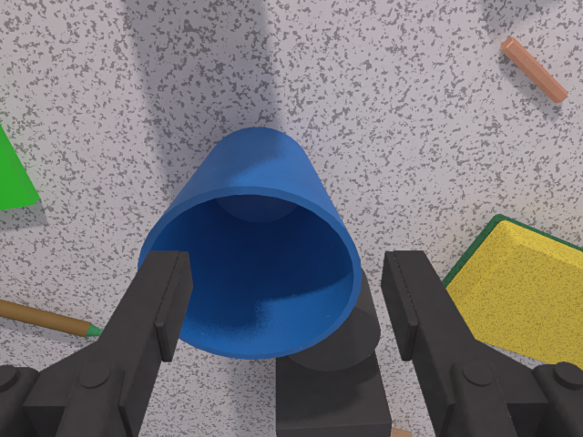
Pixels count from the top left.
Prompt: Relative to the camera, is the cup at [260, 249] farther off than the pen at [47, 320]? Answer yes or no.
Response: no

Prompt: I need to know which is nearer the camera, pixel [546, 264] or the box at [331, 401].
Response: pixel [546, 264]

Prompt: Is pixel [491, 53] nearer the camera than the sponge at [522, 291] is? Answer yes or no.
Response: yes

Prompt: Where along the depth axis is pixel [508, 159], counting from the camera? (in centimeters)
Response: ~23.2 centimetres

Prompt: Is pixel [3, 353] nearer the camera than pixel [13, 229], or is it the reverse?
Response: pixel [13, 229]

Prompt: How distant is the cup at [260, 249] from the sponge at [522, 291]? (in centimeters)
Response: ~14.7 centimetres

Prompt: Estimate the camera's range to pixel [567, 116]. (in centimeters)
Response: ~22.1 centimetres

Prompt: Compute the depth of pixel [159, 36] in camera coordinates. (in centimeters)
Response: ~19.5 centimetres

